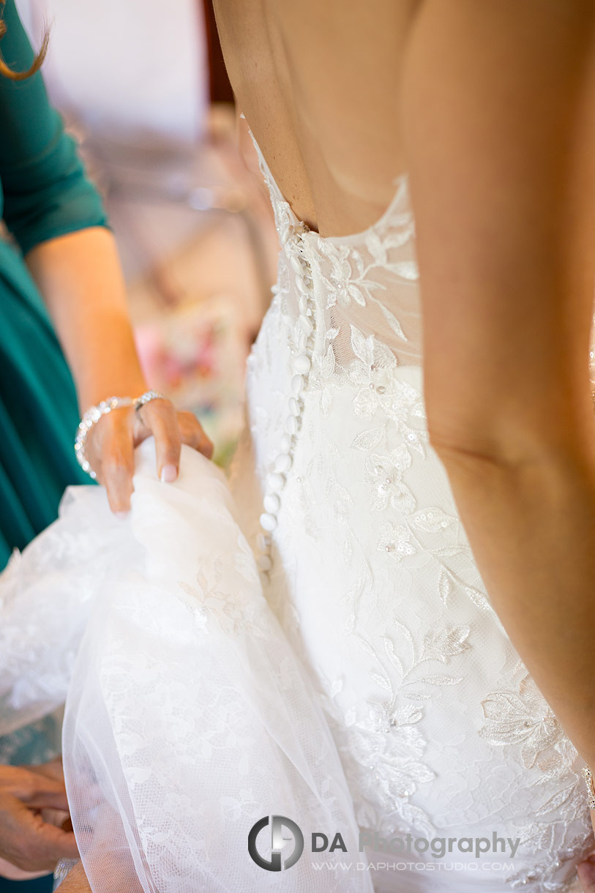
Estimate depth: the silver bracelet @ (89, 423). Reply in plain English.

From the viewpoint of this photo, the silver bracelet @ (89, 423) is 71.3 cm away.

